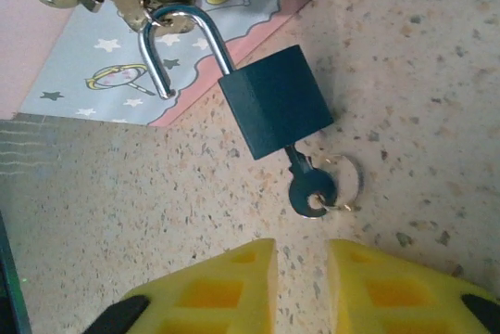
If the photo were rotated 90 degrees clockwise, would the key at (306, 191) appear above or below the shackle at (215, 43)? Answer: below
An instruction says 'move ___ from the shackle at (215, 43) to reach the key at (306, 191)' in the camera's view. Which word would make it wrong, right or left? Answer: left
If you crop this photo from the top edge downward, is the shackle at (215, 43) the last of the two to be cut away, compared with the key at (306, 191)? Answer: no
